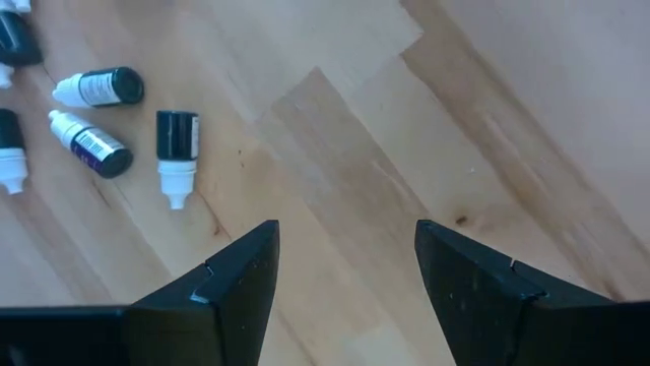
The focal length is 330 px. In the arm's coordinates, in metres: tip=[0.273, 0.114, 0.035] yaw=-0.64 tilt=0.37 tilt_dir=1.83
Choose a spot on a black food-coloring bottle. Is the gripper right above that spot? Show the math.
Black food-coloring bottle: at (95, 147)
Spot straight below the gripper: (375, 210)
Offset right in the picture ≈ -0.135 m
Offset up in the picture ≈ 0.028 m
Picture right, in the arm's axes = (cos(yaw), sin(yaw)) = (cos(-0.64), sin(-0.64)) = (0.802, -0.597)
Picture up, in the arm's axes = (-sin(yaw), cos(yaw)) = (0.597, 0.802)
Move = offset right × picture right + offset up × picture up = -0.135 × (0.802, -0.597) + 0.028 × (0.597, 0.802) = (-0.092, 0.103) m
New position = tip + move = (0.273, 0.114) + (-0.092, 0.103) = (0.181, 0.217) m
Length of the move = √((-0.092)² + 0.103²) = 0.138 m
Lined up (within 0.02 m)? 0.138 ≥ 0.02, so no
